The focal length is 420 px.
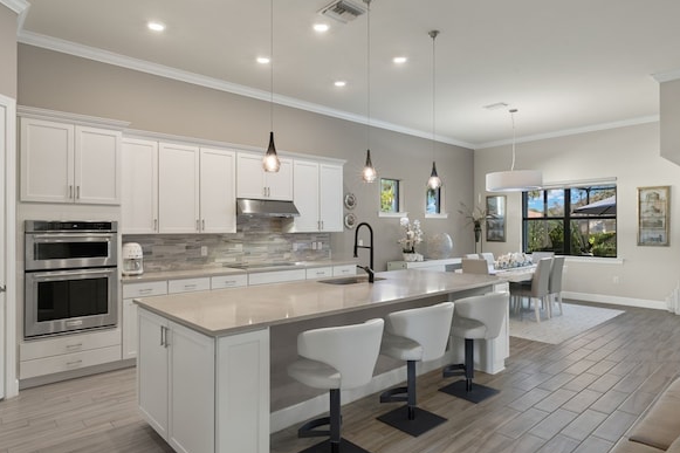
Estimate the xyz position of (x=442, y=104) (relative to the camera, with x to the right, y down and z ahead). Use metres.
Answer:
(1.56, -1.85, 6.35)

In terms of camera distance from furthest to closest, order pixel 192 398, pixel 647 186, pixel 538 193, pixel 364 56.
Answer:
1. pixel 538 193
2. pixel 647 186
3. pixel 364 56
4. pixel 192 398

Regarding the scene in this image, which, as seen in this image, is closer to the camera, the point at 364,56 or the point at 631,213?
the point at 364,56

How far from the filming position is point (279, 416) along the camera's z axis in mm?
2835

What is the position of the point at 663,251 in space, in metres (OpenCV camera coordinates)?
(5.33, 0.41, 6.93)

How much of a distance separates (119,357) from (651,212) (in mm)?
8097

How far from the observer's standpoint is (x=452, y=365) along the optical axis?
13.2 ft

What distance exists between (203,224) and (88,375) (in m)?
1.90

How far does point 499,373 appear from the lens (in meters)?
3.95

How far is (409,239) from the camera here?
7.43 metres

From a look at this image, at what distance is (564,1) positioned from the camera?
11.4 ft

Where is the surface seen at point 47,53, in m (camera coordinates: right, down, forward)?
(-2.89, -1.71, 4.08)

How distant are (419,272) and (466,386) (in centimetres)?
141

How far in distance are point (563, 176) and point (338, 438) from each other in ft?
24.2

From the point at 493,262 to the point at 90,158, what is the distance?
5.78m

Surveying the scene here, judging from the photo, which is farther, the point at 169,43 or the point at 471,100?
the point at 471,100

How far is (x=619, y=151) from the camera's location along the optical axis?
7.38 m

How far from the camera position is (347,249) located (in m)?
6.83

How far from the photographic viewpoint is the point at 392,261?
7384mm

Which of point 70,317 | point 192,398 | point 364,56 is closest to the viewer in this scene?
point 192,398

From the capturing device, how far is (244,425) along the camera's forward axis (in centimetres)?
215

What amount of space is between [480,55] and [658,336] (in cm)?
418

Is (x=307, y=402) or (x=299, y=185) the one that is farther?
(x=299, y=185)
